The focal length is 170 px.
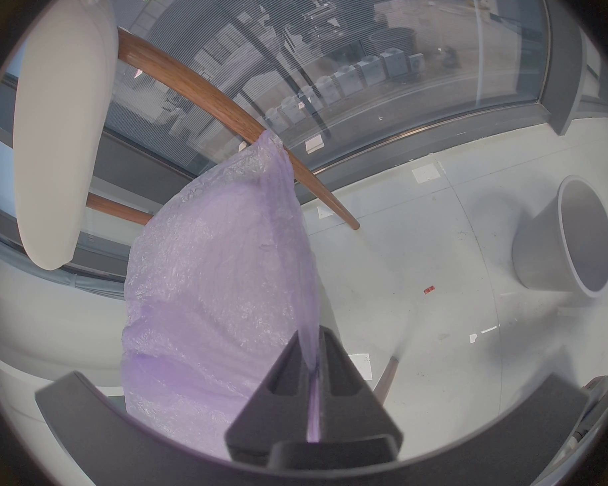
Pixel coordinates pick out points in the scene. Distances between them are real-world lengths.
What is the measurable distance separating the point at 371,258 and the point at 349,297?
5.41 inches

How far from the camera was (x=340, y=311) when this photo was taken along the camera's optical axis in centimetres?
50.3

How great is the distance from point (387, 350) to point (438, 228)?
1.252 ft

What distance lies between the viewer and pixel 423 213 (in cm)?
45.8

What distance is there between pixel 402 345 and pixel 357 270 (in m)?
0.255

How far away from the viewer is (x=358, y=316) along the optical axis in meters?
0.471

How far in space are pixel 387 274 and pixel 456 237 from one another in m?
0.230

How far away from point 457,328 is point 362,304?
0.278 metres

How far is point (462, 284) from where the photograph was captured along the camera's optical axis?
0.351 metres

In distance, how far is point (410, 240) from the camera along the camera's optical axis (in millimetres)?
453

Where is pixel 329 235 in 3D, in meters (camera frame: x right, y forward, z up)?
(0.090, 0.605, 0.027)

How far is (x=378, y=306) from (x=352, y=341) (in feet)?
0.438

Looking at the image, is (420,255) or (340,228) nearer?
(420,255)

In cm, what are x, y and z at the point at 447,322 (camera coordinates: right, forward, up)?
(38.0, 35.1, -21.3)

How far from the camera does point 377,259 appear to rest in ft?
1.601

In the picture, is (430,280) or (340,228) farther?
(340,228)

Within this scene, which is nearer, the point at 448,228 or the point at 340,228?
the point at 448,228

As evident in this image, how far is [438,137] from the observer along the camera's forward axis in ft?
1.544

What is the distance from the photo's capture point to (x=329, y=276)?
554 mm

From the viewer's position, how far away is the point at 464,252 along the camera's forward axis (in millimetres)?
366

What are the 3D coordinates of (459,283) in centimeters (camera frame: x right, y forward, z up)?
(41.5, 35.6, -11.0)
